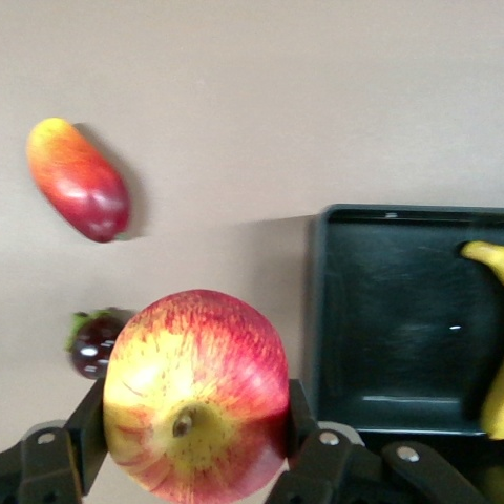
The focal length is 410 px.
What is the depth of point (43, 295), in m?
0.415
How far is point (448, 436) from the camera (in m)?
0.414
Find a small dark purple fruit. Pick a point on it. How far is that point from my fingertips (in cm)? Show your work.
Where the fingertips would meet: at (198, 410), depth ≈ 16.4 cm
Small dark purple fruit: at (96, 331), depth ≈ 36.9 cm
Forward = object depth - fingertip depth = 36.9 - 16.4 = 20.5 cm
Right of the fingertips ≈ -10.6 cm
Down from the fingertips ≈ 0.6 cm
Total distance = √(forward² + right² + down²) = √(20.5² + (-10.6)² + 0.6²) = 23.1 cm
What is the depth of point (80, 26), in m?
0.380
